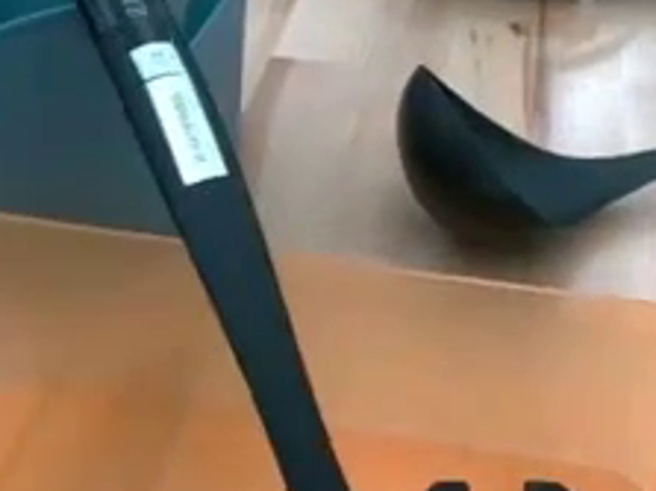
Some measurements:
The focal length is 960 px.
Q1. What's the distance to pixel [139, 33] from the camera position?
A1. 244 millimeters.

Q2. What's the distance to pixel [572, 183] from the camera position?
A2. 404 millimeters.

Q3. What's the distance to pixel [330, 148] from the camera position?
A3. 458 millimeters.

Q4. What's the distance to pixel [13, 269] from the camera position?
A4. 319 millimeters.

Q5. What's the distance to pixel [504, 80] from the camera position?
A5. 505 millimeters.

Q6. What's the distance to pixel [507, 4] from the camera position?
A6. 570 millimeters.

